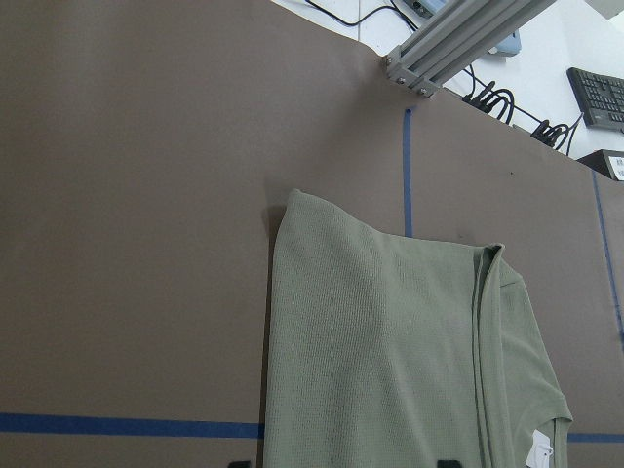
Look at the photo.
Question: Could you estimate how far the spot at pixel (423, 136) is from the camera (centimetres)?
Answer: 52.6 centimetres

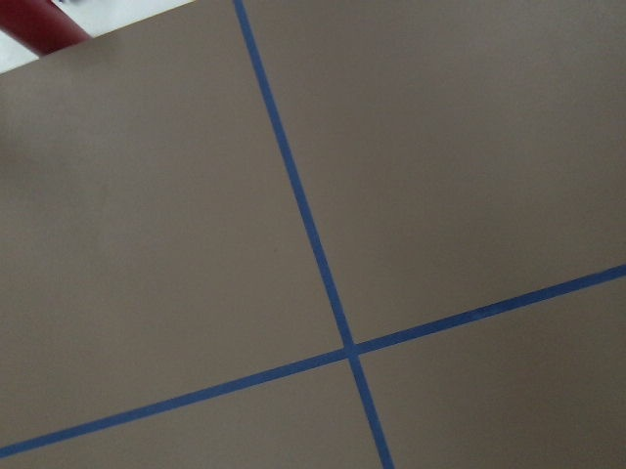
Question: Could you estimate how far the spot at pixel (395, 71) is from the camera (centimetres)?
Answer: 45.0 centimetres

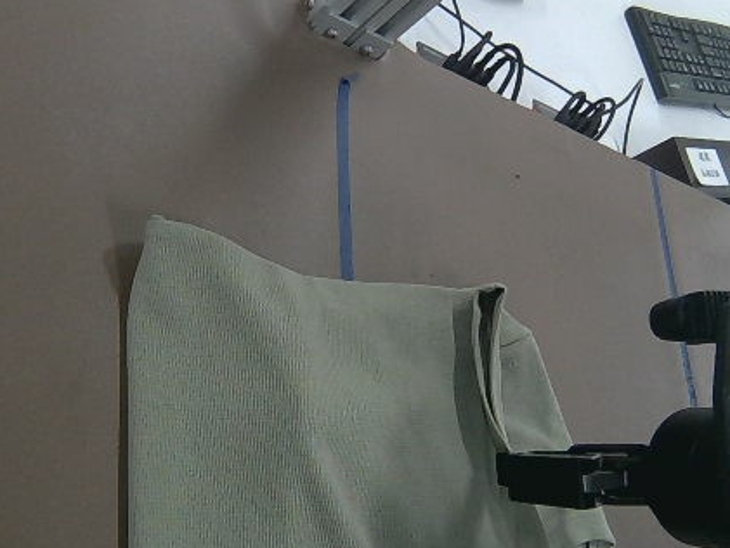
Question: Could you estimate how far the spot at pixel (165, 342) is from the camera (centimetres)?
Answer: 43.0 centimetres

